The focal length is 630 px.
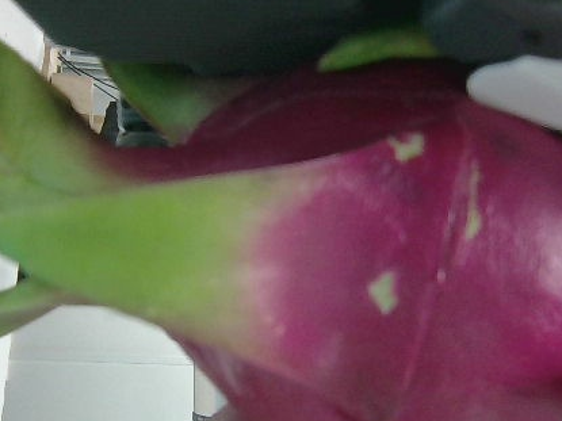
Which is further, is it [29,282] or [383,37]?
[29,282]

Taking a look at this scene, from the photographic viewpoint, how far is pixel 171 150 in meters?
0.091

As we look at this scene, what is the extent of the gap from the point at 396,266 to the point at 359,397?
19 mm

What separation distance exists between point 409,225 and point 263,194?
19 mm

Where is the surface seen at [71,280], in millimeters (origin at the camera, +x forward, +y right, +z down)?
(84, -29, 10)

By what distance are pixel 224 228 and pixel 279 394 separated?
27 mm

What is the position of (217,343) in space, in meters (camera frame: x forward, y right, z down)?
(0.082, -0.008, 0.018)

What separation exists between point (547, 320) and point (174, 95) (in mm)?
61

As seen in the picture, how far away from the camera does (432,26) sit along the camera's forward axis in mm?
77

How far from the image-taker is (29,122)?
9.4 cm

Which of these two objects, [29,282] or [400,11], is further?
[29,282]

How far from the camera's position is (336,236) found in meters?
0.080

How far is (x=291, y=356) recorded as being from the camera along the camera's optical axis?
0.082 metres

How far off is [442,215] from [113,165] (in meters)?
0.047

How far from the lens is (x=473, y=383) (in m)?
0.082

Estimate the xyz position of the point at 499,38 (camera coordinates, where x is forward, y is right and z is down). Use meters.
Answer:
(0.076, 0.025, -0.020)

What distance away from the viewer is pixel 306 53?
0.294ft

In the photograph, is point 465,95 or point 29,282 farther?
point 29,282

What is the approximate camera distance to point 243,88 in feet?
0.308

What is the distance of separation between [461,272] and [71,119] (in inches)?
2.44

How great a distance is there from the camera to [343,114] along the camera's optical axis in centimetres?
8.4
